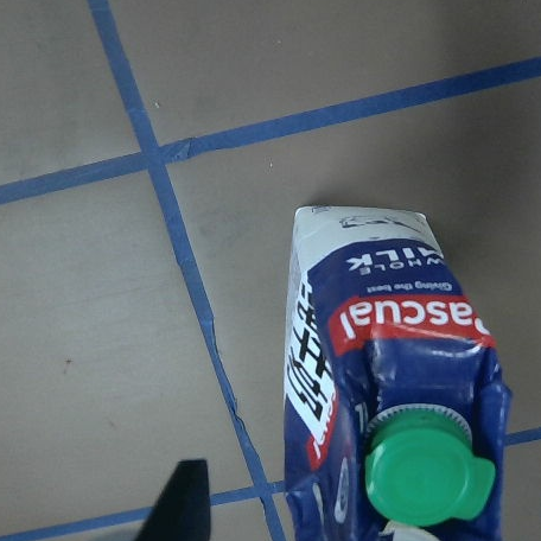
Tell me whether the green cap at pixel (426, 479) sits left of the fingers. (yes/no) No
